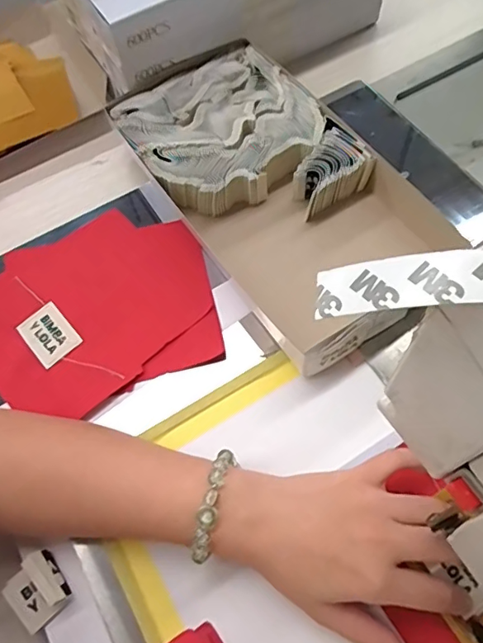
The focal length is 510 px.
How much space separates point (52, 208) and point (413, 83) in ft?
1.281

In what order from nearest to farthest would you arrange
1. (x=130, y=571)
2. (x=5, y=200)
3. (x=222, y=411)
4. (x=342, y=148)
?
(x=130, y=571) → (x=222, y=411) → (x=342, y=148) → (x=5, y=200)

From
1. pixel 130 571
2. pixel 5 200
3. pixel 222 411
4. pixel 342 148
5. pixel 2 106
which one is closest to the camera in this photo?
pixel 130 571

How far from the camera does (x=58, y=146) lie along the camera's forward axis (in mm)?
519

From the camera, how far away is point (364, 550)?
0.279 m

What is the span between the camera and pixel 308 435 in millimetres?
364

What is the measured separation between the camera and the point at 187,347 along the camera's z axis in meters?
0.398

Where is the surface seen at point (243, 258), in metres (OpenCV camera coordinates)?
(0.001, -0.053, 0.428)

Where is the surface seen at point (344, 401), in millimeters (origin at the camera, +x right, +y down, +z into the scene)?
(74, 58, 368)

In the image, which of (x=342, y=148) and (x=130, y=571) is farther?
(x=342, y=148)

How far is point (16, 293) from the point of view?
418 millimetres

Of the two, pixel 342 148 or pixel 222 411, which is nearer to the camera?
pixel 222 411

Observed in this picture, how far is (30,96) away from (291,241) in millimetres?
355

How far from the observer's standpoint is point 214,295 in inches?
16.30

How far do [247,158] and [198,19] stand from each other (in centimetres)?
14.5

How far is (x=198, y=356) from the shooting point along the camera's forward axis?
394 millimetres

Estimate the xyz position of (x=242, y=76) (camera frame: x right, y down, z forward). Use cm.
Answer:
(0.1, -23.2, 48.1)

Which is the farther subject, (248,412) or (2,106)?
(2,106)

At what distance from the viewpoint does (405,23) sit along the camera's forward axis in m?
0.595

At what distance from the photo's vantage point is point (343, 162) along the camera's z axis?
16.77 inches

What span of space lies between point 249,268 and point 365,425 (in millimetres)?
157

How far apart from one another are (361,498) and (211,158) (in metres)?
0.296

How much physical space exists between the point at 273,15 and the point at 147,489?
45.3 centimetres
